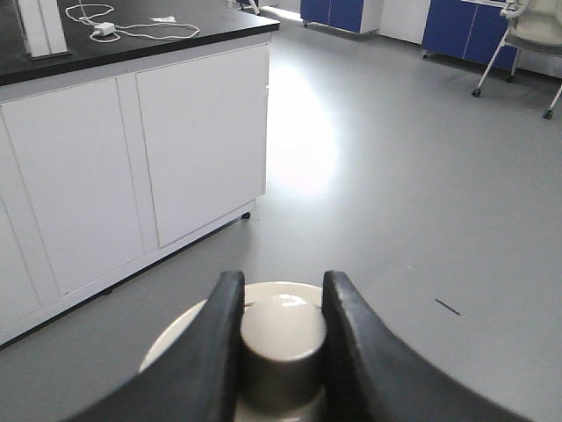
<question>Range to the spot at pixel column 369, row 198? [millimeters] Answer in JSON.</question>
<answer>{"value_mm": 2020}</answer>
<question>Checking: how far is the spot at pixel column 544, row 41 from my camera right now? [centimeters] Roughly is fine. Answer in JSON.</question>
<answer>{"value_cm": 279}</answer>
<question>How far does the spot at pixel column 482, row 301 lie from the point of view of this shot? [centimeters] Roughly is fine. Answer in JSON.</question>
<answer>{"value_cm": 151}</answer>
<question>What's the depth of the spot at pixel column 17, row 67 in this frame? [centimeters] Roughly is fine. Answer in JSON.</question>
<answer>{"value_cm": 98}</answer>
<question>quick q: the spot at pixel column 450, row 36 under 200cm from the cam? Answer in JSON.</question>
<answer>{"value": false}</answer>
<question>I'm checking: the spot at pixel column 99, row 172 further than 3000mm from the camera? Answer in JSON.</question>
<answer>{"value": false}</answer>
